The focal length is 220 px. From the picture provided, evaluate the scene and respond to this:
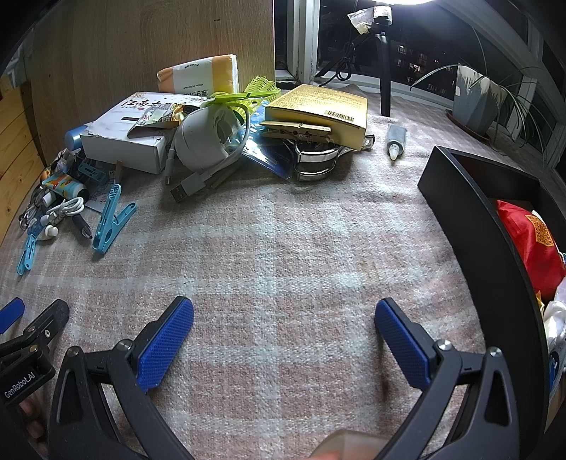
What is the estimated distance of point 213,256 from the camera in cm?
13.2

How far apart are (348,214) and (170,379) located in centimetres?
15.5

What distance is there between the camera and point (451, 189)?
0.426ft

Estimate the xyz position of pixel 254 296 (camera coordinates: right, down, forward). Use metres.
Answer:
(-0.016, 0.033, 0.117)

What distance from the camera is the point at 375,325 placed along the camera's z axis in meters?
0.106

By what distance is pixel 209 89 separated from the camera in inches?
8.79

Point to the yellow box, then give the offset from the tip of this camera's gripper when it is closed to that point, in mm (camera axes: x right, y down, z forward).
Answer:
(318, 106), offset (31, -155, 44)

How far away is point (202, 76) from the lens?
21.0 centimetres

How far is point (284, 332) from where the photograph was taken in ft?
0.346

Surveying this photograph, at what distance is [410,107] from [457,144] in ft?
0.454

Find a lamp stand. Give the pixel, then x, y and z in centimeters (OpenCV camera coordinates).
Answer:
[384, 67], at (15.7, -26.3, 23.7)

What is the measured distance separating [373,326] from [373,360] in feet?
0.065

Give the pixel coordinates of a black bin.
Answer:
[488, 226]

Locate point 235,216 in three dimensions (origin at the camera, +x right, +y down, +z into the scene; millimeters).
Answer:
(-34, -14, 151)

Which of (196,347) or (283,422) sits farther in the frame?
(196,347)

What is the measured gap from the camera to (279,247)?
5.34 inches

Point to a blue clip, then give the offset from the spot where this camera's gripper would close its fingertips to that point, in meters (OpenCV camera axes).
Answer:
[111, 219], offset (-0.136, -0.050, 0.003)

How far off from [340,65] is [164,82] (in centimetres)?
35.0

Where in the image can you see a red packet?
(531, 244)

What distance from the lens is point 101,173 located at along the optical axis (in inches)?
6.80

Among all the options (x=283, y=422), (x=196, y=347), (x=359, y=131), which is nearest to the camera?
(x=283, y=422)

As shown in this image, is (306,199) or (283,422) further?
(306,199)

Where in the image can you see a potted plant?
(474,96)
